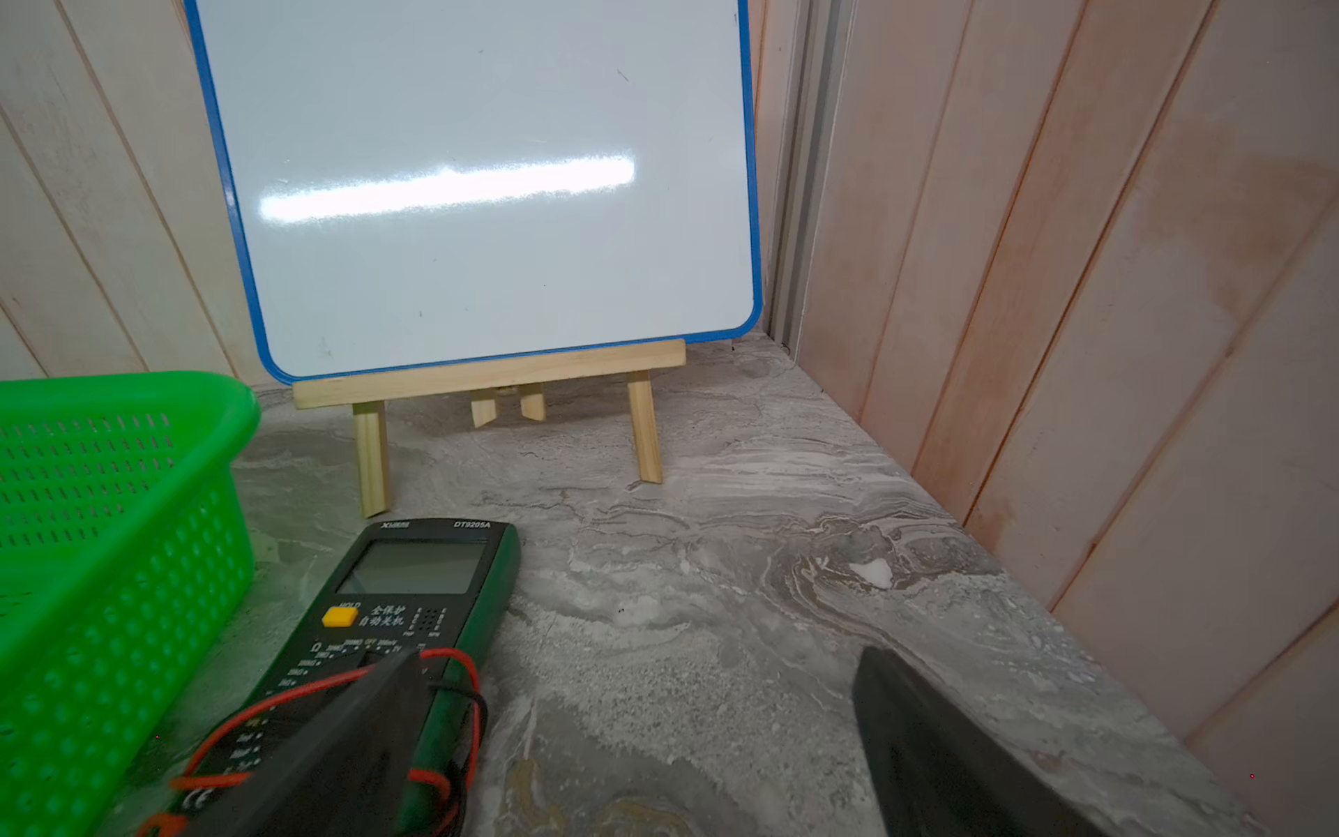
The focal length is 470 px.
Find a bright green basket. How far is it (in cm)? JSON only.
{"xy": [127, 568], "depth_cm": 16.7}
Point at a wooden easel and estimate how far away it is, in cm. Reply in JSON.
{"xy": [365, 390], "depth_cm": 27.1}
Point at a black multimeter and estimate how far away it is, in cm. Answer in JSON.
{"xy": [420, 582], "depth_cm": 22.8}
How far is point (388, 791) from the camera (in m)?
0.081
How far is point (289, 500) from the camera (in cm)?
32.3
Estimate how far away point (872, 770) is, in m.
0.095
